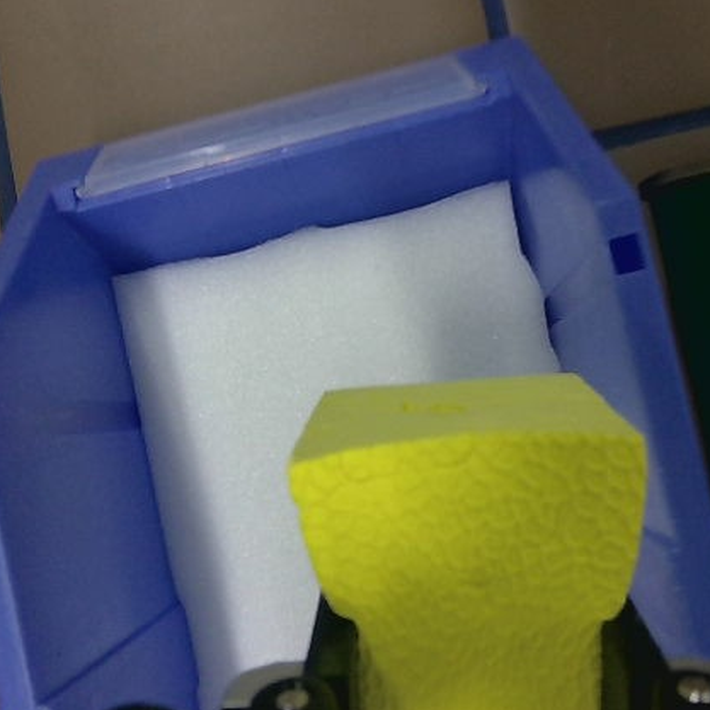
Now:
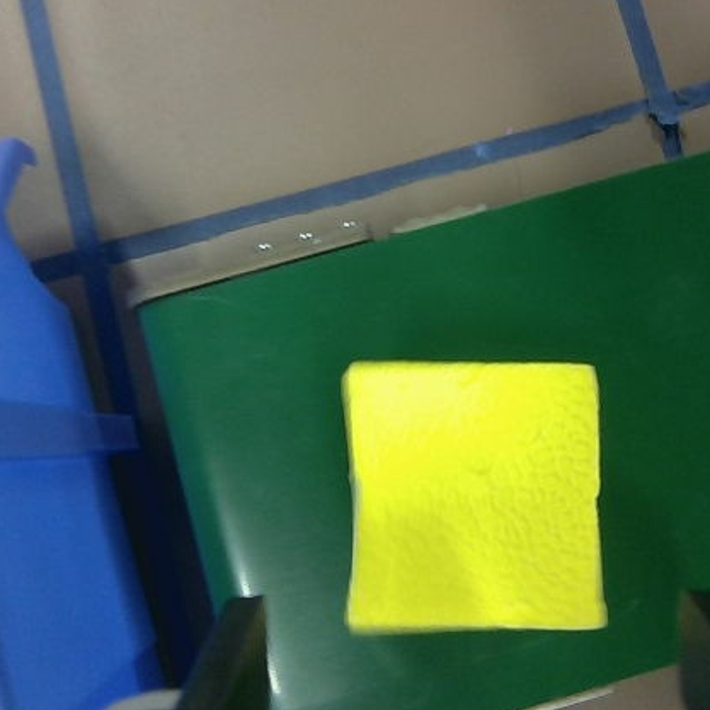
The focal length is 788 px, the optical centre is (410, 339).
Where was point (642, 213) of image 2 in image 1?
out of view
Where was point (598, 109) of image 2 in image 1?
out of view
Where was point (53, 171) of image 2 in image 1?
hidden
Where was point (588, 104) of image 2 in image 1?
out of view
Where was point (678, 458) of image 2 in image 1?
out of view
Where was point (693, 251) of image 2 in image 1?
out of view
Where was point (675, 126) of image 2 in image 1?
out of view
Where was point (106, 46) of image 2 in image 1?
out of view
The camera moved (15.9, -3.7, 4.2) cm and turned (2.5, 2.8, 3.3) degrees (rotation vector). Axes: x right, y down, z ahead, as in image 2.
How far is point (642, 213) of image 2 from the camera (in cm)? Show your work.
In image 1: out of view, so can't triangulate
Depth ≈ 24.7 cm
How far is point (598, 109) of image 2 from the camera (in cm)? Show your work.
In image 1: out of view, so can't triangulate
Depth ≈ 32.5 cm
